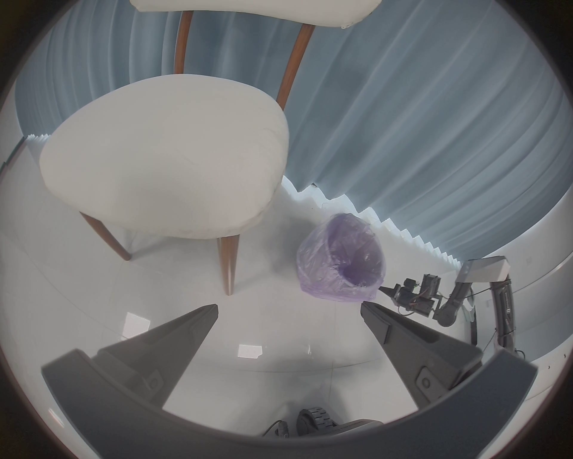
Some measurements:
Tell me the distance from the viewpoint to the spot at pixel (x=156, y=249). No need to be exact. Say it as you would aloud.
seventeen inches

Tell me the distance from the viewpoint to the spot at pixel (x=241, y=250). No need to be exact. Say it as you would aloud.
twenty-two inches

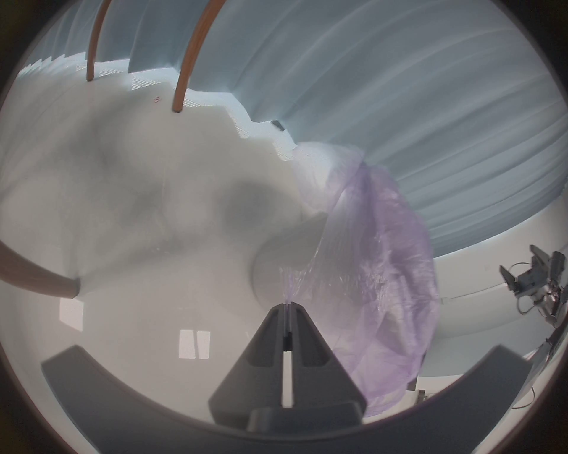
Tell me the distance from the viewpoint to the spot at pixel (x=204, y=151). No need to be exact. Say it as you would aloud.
twelve inches

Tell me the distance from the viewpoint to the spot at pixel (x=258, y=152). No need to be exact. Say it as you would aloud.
sixteen inches

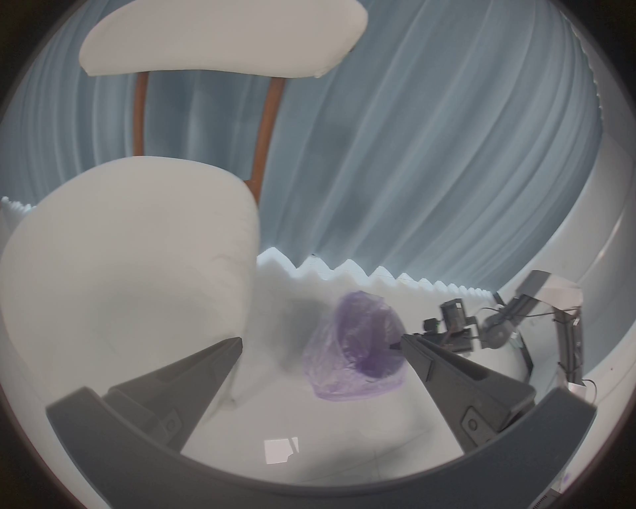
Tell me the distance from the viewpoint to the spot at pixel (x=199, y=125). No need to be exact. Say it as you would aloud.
twelve inches

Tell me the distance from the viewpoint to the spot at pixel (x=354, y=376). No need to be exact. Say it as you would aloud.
twelve inches

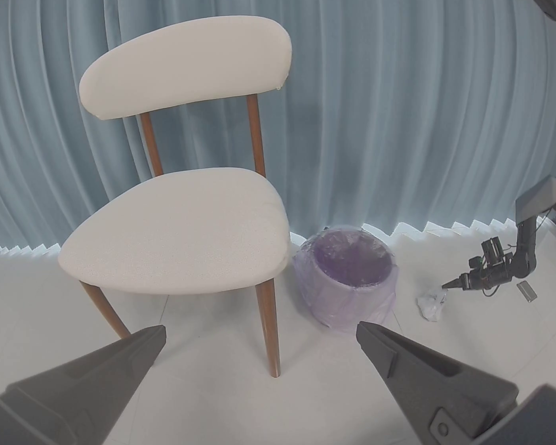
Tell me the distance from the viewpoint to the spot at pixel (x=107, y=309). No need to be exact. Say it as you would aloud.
eleven inches

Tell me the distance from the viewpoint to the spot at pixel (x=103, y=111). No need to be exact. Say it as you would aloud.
thirteen inches

